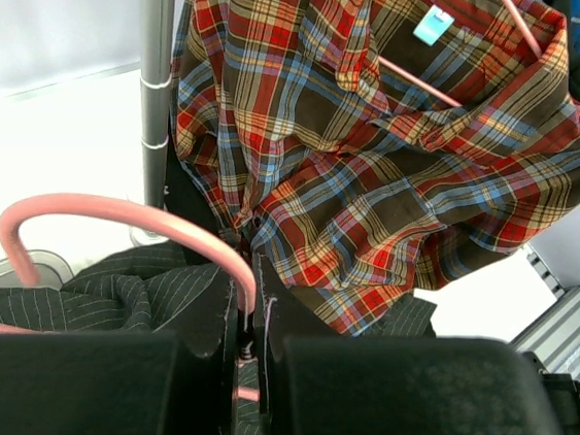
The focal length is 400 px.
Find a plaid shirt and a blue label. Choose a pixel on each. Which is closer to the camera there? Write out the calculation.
Plaid shirt: pixel (376, 192), depth ≈ 43.0 cm
Blue label: pixel (436, 21), depth ≈ 33.2 cm
Depths: 33.2 < 43.0
Closer: blue label
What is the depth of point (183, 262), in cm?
51.3
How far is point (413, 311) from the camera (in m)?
0.55
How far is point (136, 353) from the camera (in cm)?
4.0
